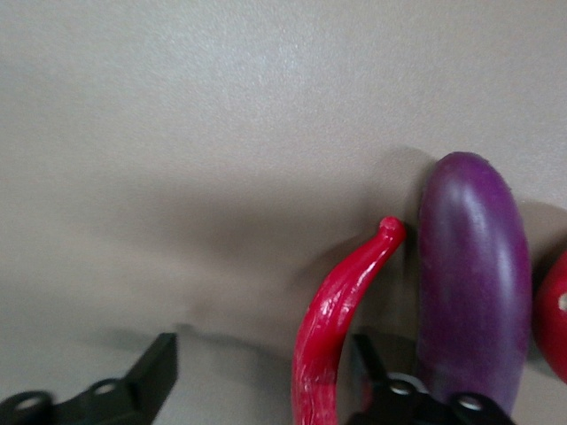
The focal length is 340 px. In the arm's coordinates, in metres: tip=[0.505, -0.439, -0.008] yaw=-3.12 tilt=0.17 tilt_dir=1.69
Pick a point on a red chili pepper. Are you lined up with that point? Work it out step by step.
Red chili pepper: at (323, 328)
Where the gripper would land: (264, 346)
Offset right in the picture ~ 0.025 m
Offset up in the picture ~ 0.026 m
Picture right, in the arm's axes = (cos(yaw), sin(yaw)) = (cos(-3.12), sin(-3.12)) = (-1.000, -0.022)
Picture up, in the arm's axes = (-sin(yaw), cos(yaw)) = (0.022, -1.000)
Move = offset right * picture right + offset up * picture up = 0.025 * (-1.000, -0.022) + 0.026 * (0.022, -1.000) = (-0.024, -0.027) m
Goal = tip + move = (0.505, -0.439) + (-0.024, -0.027) = (0.481, -0.466) m
Distance to move = sqrt((-0.024)**2 + (-0.027)**2) = 0.036 m
Lined up (within 0.02 m)? 0.036 >= 0.02, so no
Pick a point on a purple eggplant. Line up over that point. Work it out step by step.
Purple eggplant: at (475, 285)
Where the gripper would land: (264, 346)
Offset right in the picture ~ 0.078 m
Offset up in the picture ~ 0.045 m
Picture right, in the arm's axes = (cos(yaw), sin(yaw)) = (cos(-3.12), sin(-3.12)) = (-1.000, -0.022)
Picture up, in the arm's axes = (-sin(yaw), cos(yaw)) = (0.022, -1.000)
Move = offset right * picture right + offset up * picture up = 0.078 * (-1.000, -0.022) + 0.045 * (0.022, -1.000) = (-0.077, -0.047) m
Goal = tip + move = (0.505, -0.439) + (-0.077, -0.047) = (0.428, -0.486) m
Distance to move = sqrt((-0.077)**2 + (-0.047)**2) = 0.090 m
Already lined up (within 0.02 m)? 0.090 >= 0.02, so no
